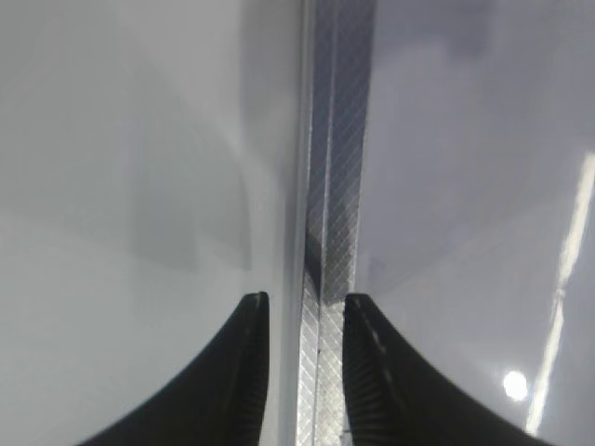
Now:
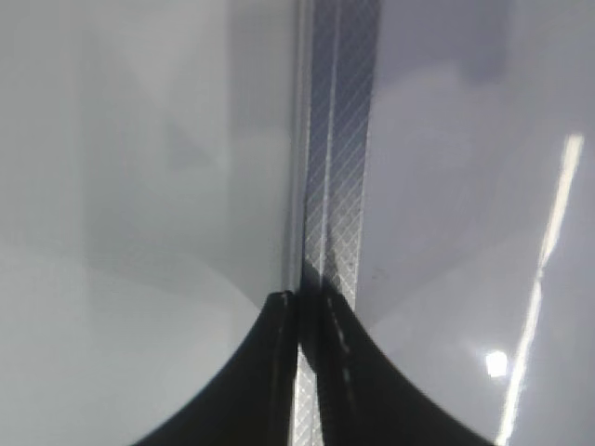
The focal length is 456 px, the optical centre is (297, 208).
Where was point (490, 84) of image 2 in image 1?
[475, 98]
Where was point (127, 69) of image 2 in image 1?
[158, 89]
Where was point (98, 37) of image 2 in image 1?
[134, 62]
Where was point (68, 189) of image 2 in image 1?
[106, 191]
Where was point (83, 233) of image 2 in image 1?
[117, 231]
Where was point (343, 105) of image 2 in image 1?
[344, 118]
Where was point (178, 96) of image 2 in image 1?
[200, 111]
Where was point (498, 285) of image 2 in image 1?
[492, 283]
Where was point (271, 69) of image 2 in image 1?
[280, 87]
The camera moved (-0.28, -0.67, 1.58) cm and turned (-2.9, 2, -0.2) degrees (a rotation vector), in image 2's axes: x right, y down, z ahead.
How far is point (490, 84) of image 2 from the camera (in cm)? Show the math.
Match in image 1: (475, 98)
Lens distortion: small
With the camera's turn undone = (475, 98) rotated by (2.9, -2, 0.2) degrees = (460, 75)
Shift in x = 460 - 490 = -30 px
Pixels from centre = 460 - 297 = 163 px
Depth = (focal length * move right - pixels from centre * move ahead) / shift = (456 * (-0.28) - 163 * 1.58) / (-30) = (-127.68 - 257.54) / (-30) = -385.22 / (-30) = 12.8 cm
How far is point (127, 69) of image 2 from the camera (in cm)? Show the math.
Match in image 1: (158, 89)
Lens distortion: small
With the camera's turn undone = (158, 89) rotated by (2.9, -2, 0.2) degrees = (139, 62)
Shift in x = 139 - 127 = 12 px
Pixels from centre = 139 - 297 = -158 px
Depth = (focal length * move right - pixels from centre * move ahead) / shift = (456 * (-0.28) - (-158) * 1.58) / 12 = (-127.68 - (-249.64)) / 12 = 121.96 / 12 = 10.2 cm
